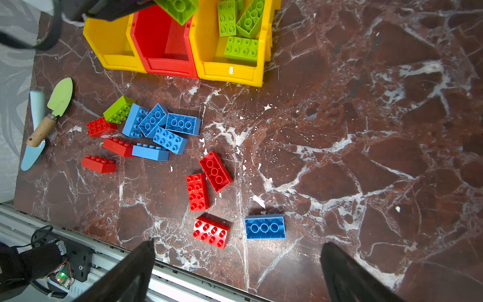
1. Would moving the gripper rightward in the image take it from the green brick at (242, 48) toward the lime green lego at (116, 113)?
no
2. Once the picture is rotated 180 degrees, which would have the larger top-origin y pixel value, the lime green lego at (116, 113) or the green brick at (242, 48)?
the green brick
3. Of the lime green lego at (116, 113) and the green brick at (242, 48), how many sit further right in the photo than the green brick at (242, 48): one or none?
none
